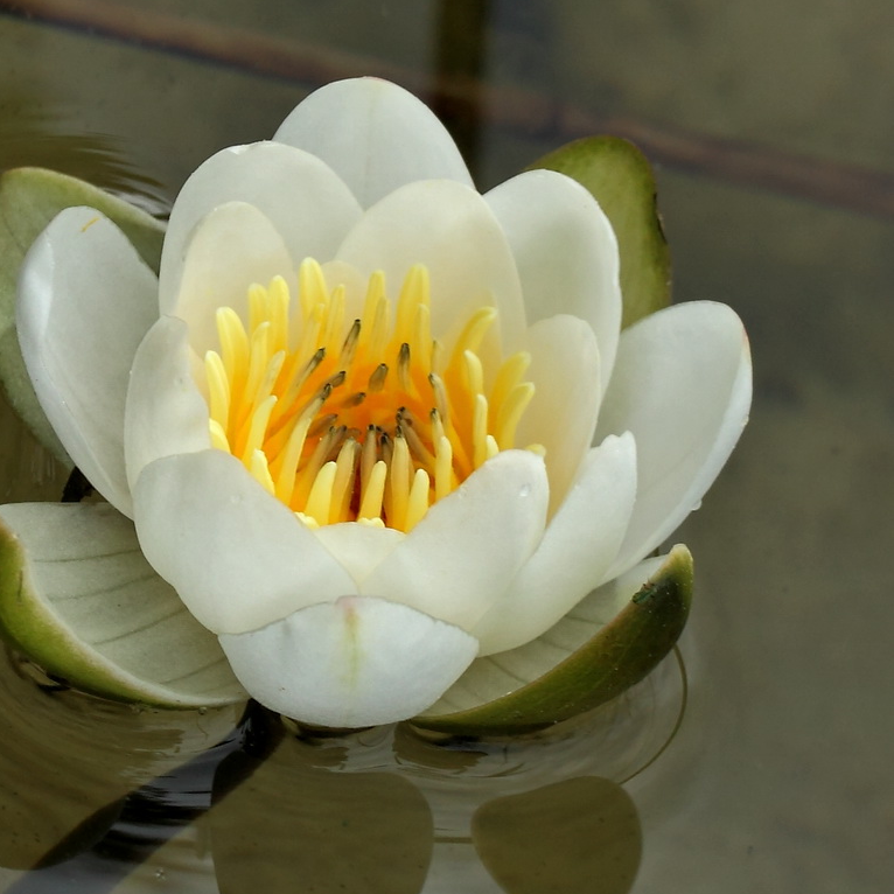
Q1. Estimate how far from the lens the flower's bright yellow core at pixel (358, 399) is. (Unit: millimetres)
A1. I'd say 226 millimetres.

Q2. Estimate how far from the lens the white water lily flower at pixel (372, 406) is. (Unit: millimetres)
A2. I'd say 231 millimetres.

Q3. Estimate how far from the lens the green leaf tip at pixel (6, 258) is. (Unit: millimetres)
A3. I'd say 228 millimetres.

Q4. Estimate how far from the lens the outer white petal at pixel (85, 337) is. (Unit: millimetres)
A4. I'd say 217 millimetres.

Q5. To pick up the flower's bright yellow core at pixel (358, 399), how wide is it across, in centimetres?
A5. It measures about 4.1 centimetres.

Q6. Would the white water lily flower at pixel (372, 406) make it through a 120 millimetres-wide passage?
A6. Yep.

